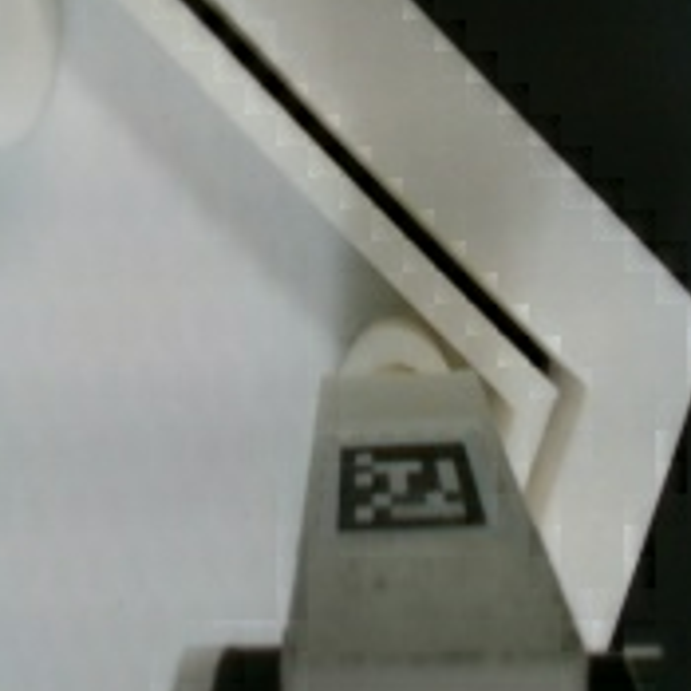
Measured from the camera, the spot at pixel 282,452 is 0.158 m away.
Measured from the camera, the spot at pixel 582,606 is 0.132 m away.
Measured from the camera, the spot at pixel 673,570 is 0.156 m away.
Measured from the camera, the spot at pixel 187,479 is 0.160 m away.
